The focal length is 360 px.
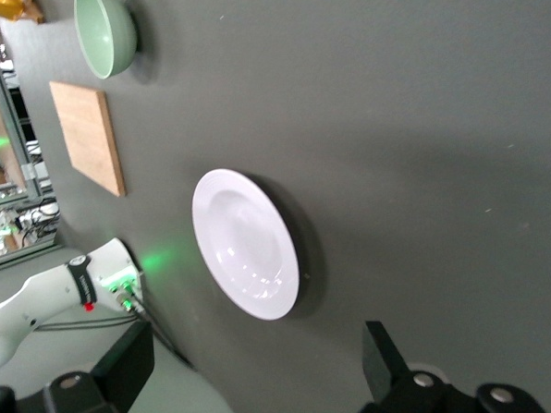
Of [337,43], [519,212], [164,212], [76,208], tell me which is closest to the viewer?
[519,212]

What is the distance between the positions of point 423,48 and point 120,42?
1.462 ft

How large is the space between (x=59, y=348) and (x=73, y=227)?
53.0 centimetres

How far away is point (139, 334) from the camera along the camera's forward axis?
137 mm

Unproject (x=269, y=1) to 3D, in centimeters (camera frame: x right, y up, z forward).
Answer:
(-0.6, 20.9, 36.3)

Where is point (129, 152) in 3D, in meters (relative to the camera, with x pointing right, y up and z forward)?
(-0.302, 0.111, 0.739)

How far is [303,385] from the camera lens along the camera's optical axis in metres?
0.546

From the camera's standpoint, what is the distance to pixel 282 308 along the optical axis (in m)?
0.460

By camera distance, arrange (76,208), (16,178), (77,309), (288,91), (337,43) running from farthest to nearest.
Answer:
1. (16,178)
2. (76,208)
3. (77,309)
4. (288,91)
5. (337,43)

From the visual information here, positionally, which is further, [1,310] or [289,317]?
[1,310]

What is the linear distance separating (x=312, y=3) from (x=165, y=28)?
0.270 m

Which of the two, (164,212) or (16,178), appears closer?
(164,212)

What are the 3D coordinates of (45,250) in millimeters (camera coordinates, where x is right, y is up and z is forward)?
(-946, -183, 1458)

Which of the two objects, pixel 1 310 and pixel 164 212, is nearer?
pixel 164 212

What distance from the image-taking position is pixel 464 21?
0.819 ft

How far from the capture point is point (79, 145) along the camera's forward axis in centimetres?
93.5

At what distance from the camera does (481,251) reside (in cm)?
29.1

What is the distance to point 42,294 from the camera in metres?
0.828

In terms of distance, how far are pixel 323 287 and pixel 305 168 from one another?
0.151 meters

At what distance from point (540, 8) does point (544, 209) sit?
0.131 metres

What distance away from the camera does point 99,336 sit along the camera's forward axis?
3.275ft

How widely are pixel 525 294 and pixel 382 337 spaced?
21.5cm

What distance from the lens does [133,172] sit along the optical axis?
75.5 cm
